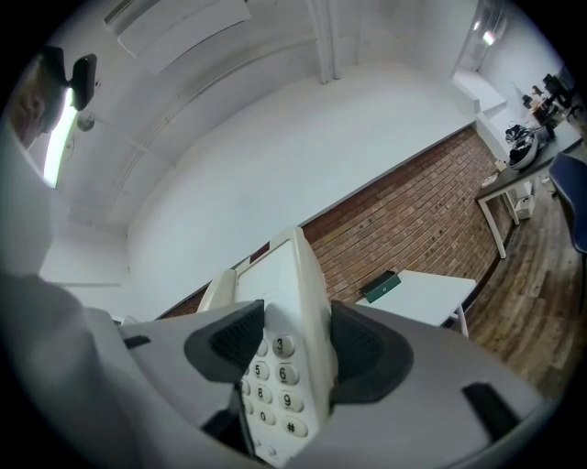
<question>Depth estimate for pixel column 346, row 183, please. Use mm.</question>
<answer>921</answer>
<question>How far is pixel column 229, row 156 from me, looking through this camera? Use mm.</question>
<answer>1197</answer>
<question>Tell me the distance between the camera and pixel column 315, row 120. Use mm.</question>
<answer>1070</answer>
<question>please estimate depth for pixel column 239, row 252
Use mm.</question>
<answer>1005</answer>
